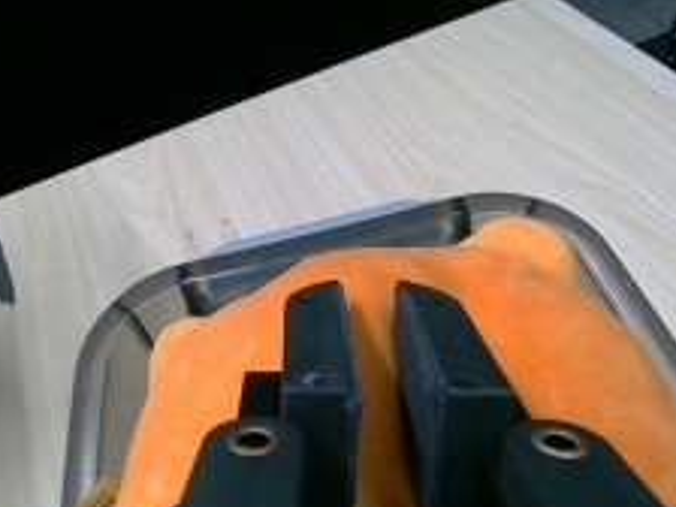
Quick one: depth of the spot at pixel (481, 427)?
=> ~0.075 m
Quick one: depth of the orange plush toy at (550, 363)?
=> ~0.098 m
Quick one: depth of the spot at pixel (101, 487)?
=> ~0.167 m
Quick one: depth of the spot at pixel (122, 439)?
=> ~0.187 m
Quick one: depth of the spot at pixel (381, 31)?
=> ~1.236 m
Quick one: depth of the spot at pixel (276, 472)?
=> ~0.064 m
